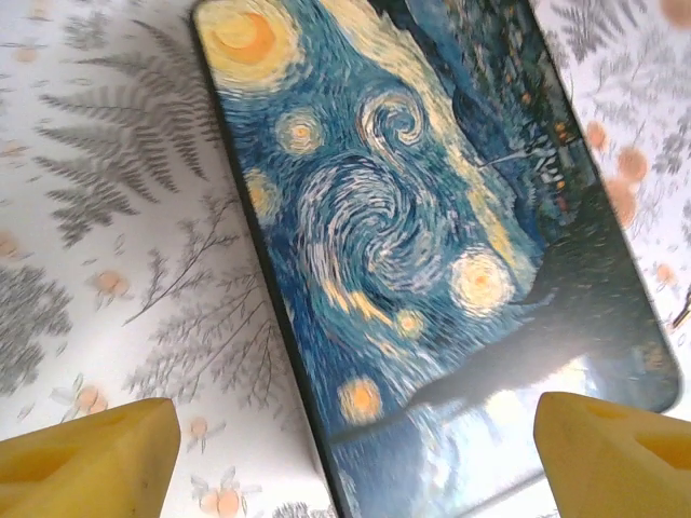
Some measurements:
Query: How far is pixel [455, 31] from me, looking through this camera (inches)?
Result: Approx. 8.2 in.
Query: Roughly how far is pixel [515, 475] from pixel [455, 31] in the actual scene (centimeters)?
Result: Approx. 20.8 cm.
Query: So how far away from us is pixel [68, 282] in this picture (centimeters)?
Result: Approx. 22.3 cm.
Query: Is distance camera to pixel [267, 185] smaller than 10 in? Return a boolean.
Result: True
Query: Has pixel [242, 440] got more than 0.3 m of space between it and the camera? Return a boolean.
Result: False
